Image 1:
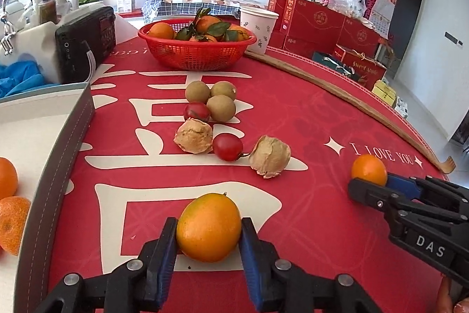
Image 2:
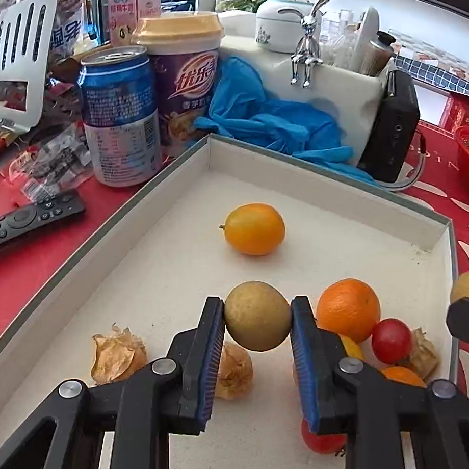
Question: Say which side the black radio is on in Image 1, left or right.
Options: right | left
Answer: left

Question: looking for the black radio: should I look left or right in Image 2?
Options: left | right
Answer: right

